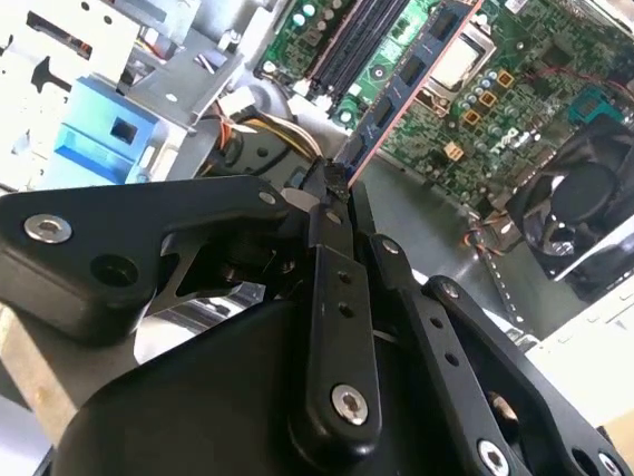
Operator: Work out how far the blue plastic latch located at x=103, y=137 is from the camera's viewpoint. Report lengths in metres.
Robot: 0.212
